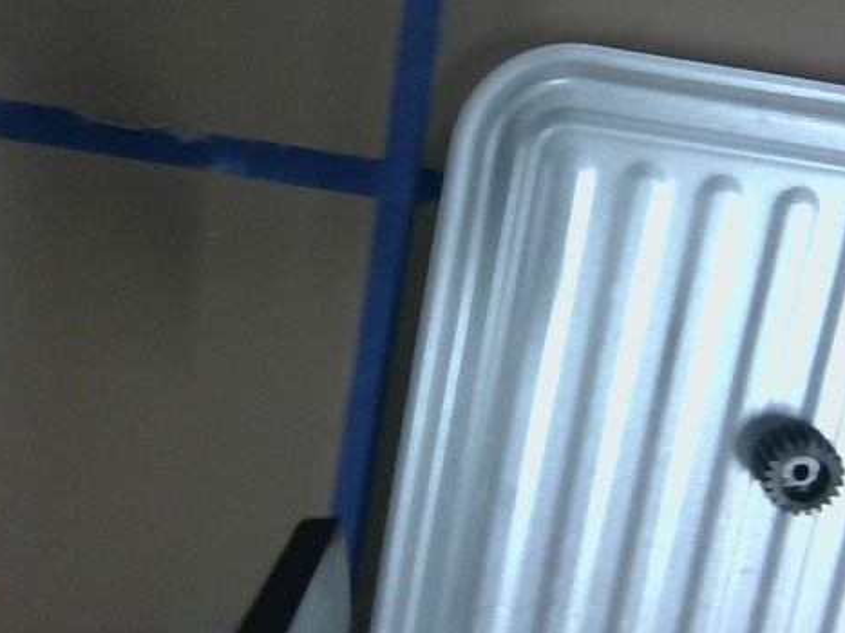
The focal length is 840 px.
**Along the tool's pointing axis, how far past the tip is the ribbed metal tray at (684, 248), in mm? No need to be exact. Return JSON.**
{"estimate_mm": 62}

**left/right + up/down from the gripper's centerline to the ribbed metal tray at (684, 248)
In mm, please. No need to be exact. Return JSON. Count right and up as positive.**
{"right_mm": 27, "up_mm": 48}

